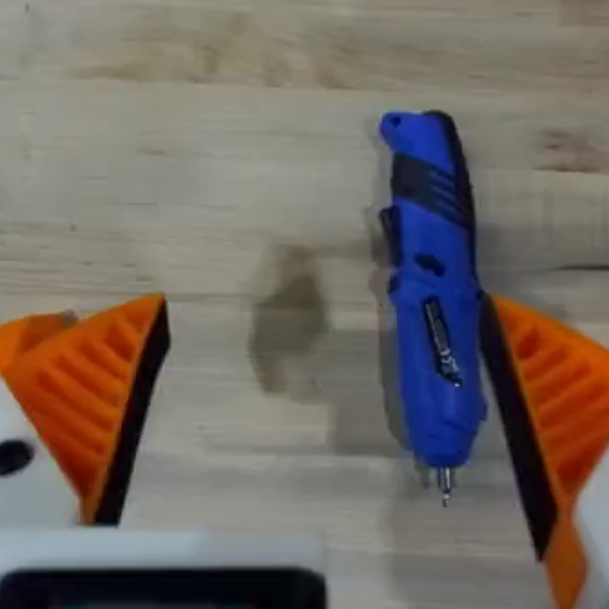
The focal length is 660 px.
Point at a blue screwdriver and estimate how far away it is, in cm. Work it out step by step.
Pixel: (428, 218)
Opposite edges: (419, 113), (447, 505)
Size in the image = √((447 − 419)² + (505 − 113)²) = 393 px
Physical size ≈ 23.9 cm
Depth = focal length × physical size ÷ size in the image = 660 × 23.9 ÷ 393 = 40.1 cm
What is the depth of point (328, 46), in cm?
42.0
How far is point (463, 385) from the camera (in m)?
0.372
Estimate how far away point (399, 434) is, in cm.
41.5
